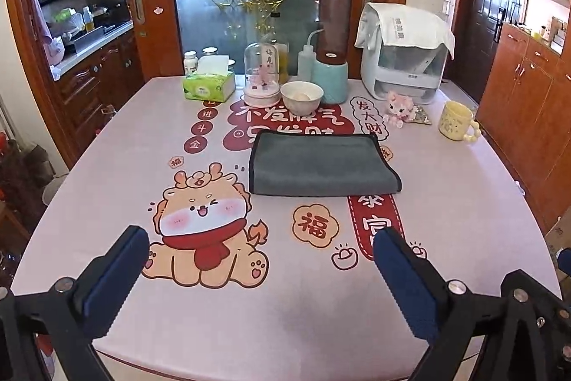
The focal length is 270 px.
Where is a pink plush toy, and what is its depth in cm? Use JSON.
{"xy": [401, 108], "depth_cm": 63.3}
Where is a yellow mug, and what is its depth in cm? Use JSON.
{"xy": [456, 120], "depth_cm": 56.9}
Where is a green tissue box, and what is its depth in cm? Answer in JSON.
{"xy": [200, 86], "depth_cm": 74.7}
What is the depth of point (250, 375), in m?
0.254
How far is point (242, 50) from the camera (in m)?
0.898
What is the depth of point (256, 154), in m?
0.560
